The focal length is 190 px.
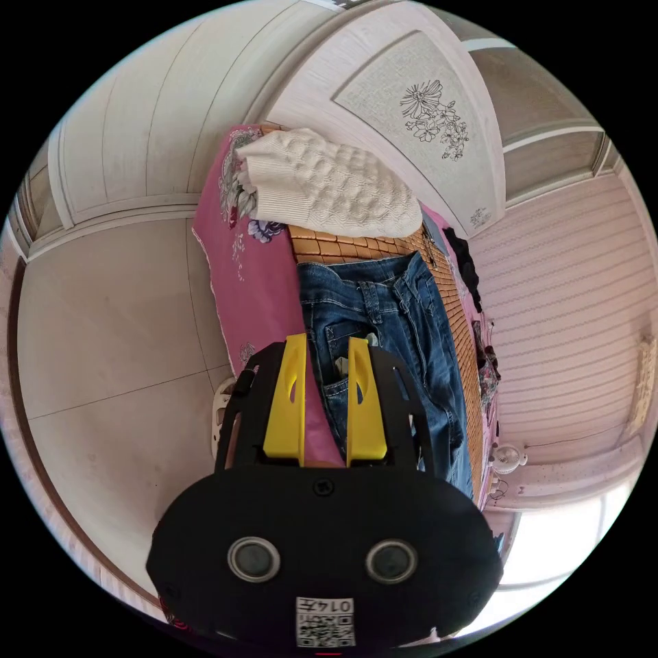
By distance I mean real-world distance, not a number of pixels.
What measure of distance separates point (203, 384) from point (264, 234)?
555 millimetres

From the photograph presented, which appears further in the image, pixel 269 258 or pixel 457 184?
pixel 457 184

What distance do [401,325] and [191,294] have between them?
690 mm

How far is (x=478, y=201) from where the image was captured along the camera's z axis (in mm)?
862

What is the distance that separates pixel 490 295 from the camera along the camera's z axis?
5.075 ft

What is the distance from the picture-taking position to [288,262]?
0.233 metres

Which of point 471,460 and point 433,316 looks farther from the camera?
point 471,460

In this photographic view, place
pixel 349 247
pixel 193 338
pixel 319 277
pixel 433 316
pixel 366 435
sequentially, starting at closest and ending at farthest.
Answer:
pixel 366 435 → pixel 319 277 → pixel 349 247 → pixel 433 316 → pixel 193 338

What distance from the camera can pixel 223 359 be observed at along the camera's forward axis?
2.009 feet

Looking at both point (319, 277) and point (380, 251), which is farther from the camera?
point (380, 251)

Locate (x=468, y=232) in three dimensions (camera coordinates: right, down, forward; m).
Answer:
(1.249, -0.936, 1.347)

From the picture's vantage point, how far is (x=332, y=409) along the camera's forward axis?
199 mm

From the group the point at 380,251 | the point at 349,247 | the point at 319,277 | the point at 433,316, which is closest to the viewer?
the point at 319,277

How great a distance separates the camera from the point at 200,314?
0.588 metres

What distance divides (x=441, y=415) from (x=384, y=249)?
0.357 meters

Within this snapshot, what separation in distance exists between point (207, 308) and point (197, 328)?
0.084 metres

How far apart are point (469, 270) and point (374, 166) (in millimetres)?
1237

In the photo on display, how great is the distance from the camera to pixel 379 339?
9.99 inches

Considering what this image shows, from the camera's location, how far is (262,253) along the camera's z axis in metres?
0.235

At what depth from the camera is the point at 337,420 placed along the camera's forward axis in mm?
199

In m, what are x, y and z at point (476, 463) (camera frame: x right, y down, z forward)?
(0.749, 0.661, 0.689)

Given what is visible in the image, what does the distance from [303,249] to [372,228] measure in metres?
0.124

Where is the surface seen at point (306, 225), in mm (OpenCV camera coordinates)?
(-34, -147, 234)
